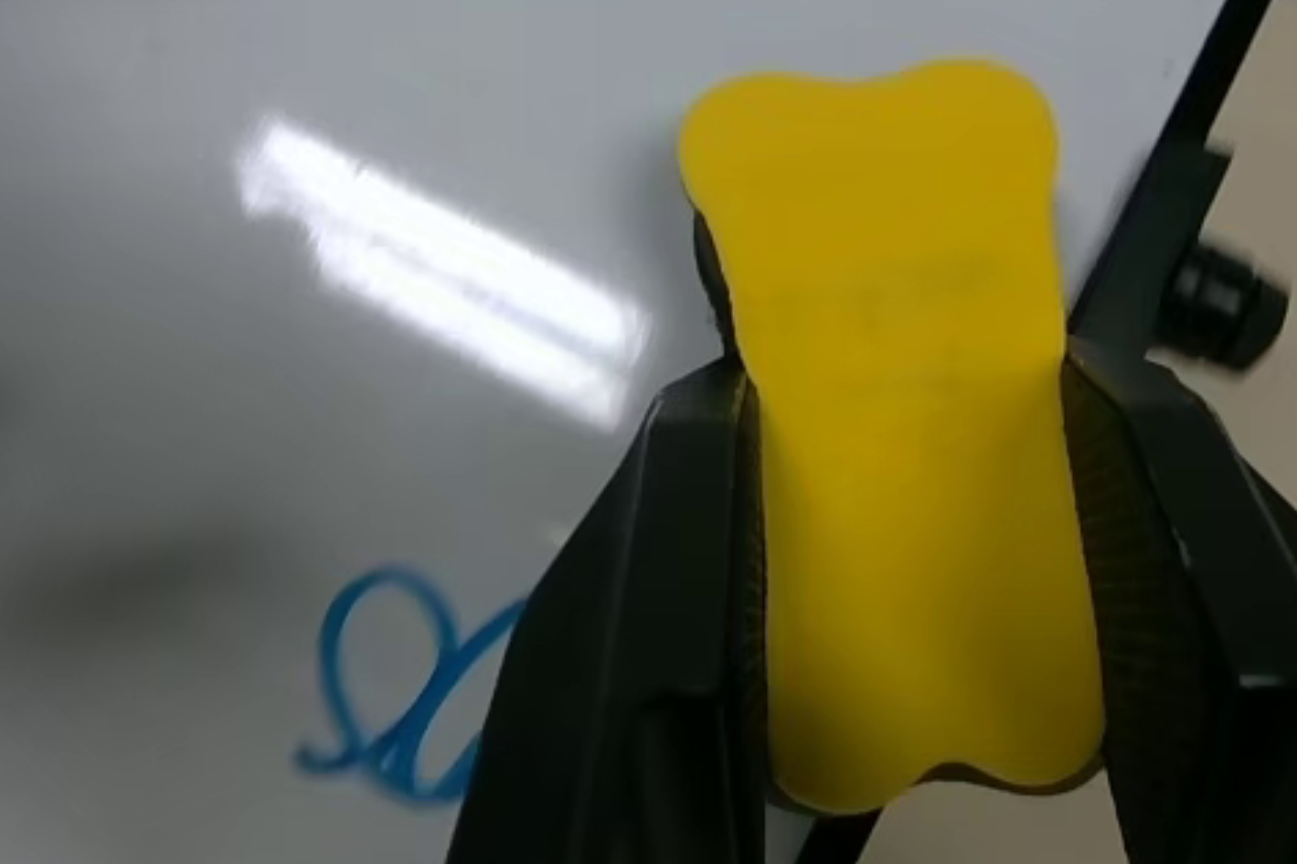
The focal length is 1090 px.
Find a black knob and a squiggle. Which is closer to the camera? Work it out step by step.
Black knob: pixel (1224, 303), depth ≈ 12.3 cm
Squiggle: pixel (404, 698), depth ≈ 10.2 cm
Depths: 10.2 < 12.3
Answer: squiggle
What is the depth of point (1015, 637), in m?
0.089
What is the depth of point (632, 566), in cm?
6.8
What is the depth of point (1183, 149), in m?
0.126
